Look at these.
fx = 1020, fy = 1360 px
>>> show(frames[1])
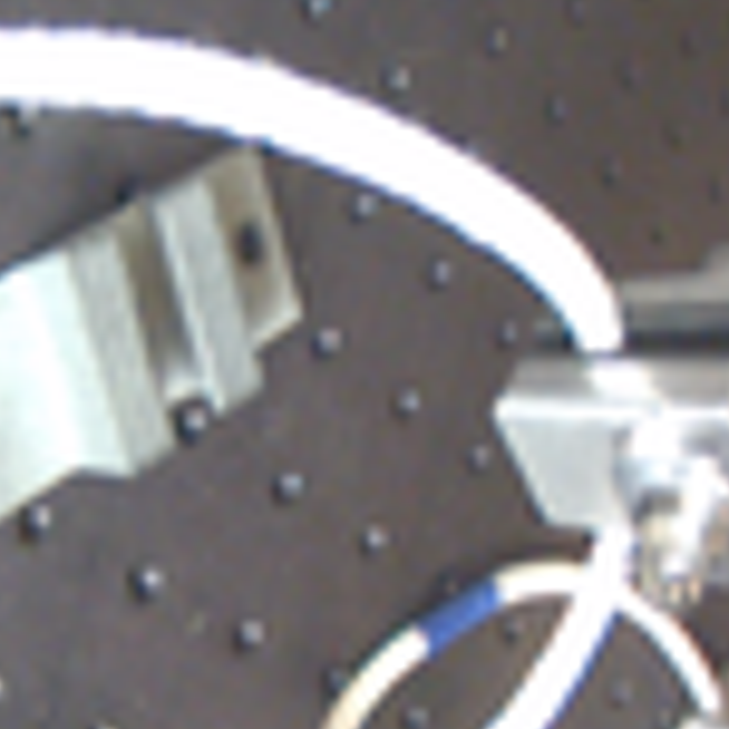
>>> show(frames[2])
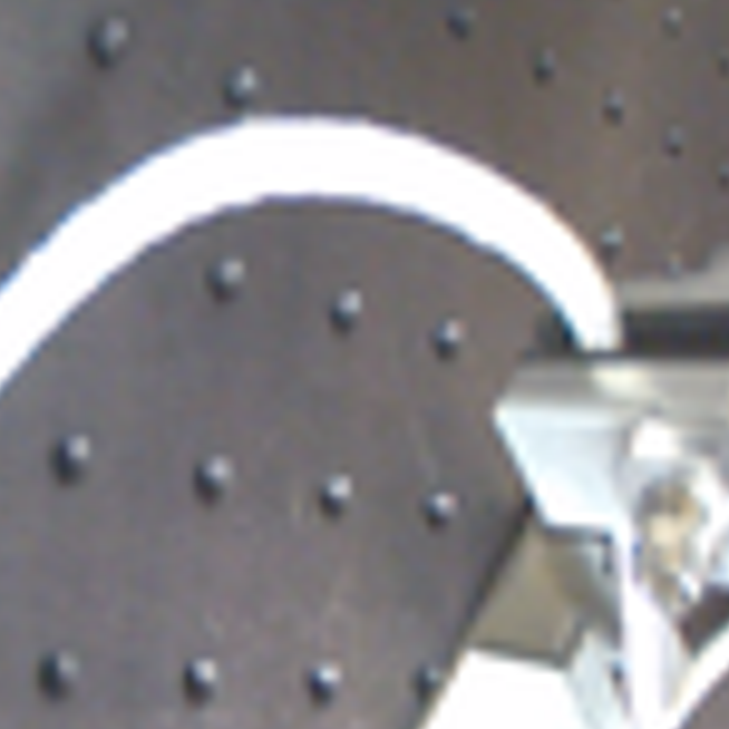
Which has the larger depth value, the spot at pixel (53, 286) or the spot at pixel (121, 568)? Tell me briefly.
The spot at pixel (121, 568) is more distant.
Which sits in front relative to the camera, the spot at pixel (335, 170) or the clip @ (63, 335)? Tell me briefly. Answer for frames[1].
The clip @ (63, 335), by the look of it.
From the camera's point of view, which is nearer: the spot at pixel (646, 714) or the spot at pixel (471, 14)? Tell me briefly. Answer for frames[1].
The spot at pixel (471, 14), by the look of it.
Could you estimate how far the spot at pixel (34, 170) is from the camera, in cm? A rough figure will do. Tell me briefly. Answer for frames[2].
Maybe 15 cm.
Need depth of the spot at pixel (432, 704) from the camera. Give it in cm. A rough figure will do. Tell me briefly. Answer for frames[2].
That's 19 cm.
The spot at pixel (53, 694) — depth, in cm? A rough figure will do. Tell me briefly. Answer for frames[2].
Its depth is about 15 cm.
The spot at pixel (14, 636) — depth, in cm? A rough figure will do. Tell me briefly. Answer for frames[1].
18 cm, roughly.
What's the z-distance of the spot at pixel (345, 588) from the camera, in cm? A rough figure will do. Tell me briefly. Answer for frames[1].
Maybe 22 cm.
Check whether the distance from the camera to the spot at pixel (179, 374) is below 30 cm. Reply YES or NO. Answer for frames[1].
YES
